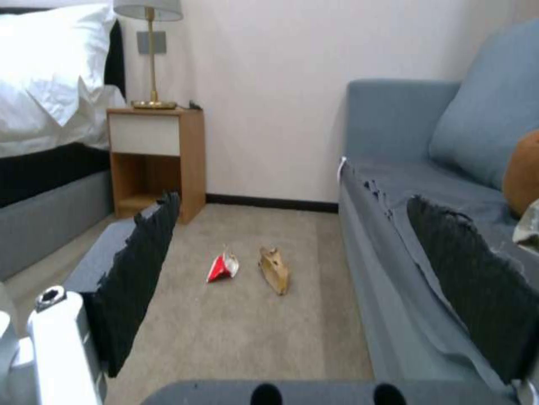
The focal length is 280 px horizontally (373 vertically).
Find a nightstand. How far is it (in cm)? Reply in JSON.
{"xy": [151, 163], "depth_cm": 166.5}
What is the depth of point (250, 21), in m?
1.530
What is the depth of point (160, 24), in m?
1.598
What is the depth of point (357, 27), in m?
1.461
